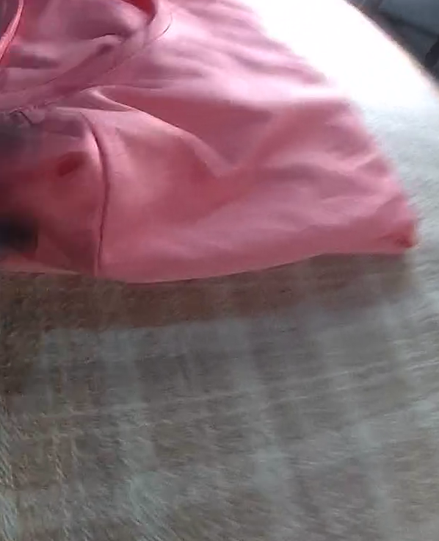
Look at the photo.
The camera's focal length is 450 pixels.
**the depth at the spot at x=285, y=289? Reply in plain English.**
Depth: 17.8cm.

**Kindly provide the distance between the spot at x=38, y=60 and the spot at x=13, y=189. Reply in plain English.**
approx 7.7cm

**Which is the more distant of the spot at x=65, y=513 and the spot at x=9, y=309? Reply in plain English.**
The spot at x=9, y=309 is more distant.

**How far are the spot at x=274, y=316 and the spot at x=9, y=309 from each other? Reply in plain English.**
That's roughly 9.3cm.

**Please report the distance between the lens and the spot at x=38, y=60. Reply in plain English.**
About 15.4cm from the camera.

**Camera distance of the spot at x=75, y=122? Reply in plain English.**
Depth: 11.3cm.

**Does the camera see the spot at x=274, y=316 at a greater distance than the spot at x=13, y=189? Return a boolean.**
True

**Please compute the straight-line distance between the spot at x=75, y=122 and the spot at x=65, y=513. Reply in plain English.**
The distance is about 10.5cm.

